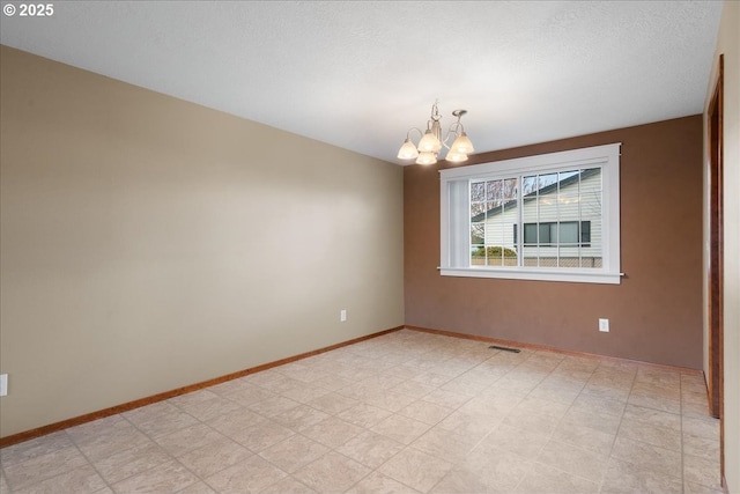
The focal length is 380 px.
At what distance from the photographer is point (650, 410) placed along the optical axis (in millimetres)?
2697

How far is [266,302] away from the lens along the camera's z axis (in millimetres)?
3715

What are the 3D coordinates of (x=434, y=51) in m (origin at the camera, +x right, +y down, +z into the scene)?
(0.39, -1.18, 2.30)

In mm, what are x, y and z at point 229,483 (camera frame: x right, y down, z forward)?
(-706, 1185, 1907)

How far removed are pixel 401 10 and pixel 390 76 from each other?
0.72m

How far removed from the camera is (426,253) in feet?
17.2

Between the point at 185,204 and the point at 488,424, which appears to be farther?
the point at 185,204

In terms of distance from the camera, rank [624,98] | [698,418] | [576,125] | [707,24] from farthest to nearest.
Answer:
[576,125] > [624,98] > [698,418] > [707,24]

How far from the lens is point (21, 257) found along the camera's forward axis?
7.62ft

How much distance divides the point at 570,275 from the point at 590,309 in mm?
392

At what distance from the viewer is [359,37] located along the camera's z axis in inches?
85.5

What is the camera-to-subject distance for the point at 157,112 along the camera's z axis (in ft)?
9.66

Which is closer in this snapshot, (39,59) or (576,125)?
(39,59)

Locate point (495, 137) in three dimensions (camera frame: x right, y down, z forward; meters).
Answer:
(1.35, -1.18, 4.08)

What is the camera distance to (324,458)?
2121 millimetres

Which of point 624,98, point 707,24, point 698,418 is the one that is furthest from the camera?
point 624,98

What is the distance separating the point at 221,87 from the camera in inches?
112

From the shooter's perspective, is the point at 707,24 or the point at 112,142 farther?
the point at 112,142

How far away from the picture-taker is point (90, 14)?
1986 mm

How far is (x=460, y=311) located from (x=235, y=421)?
3.15 m

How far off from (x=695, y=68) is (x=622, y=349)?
2.60m

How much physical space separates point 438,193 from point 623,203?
2107 millimetres

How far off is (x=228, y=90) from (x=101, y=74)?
32.7 inches
